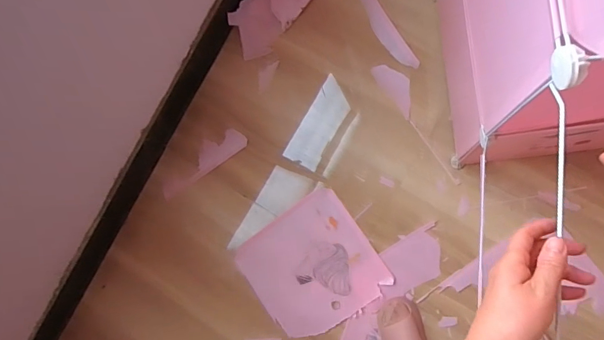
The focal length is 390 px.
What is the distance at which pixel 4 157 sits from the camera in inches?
32.72

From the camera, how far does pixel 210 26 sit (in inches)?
45.20

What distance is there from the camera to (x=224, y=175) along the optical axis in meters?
1.180

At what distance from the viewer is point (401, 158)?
1.050 m

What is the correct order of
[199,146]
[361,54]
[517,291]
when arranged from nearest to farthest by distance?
[517,291] → [361,54] → [199,146]

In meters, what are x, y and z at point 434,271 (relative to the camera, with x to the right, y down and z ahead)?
(0.356, 0.270, 0.992)

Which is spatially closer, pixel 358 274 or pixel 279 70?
pixel 358 274

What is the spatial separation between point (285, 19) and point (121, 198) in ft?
2.342

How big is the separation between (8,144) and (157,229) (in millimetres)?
488

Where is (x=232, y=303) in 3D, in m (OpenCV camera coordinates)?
(-0.231, 0.450, 1.302)

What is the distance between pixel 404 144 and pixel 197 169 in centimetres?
62.7

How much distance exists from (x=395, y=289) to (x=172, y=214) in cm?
71.4

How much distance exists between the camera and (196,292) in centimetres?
130.6

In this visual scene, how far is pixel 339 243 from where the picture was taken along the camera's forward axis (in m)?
1.072

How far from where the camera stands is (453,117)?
101.4 cm

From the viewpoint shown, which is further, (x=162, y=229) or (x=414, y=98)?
(x=162, y=229)

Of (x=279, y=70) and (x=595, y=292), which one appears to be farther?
(x=279, y=70)

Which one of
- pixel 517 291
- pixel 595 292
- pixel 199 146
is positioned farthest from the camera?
pixel 199 146

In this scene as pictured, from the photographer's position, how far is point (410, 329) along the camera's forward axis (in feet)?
3.123

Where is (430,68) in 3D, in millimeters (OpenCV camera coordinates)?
(359, -280, 1075)

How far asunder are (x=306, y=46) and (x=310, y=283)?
689 millimetres

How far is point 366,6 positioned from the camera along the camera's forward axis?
3.732 ft

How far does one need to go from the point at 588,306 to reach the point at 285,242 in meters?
0.812
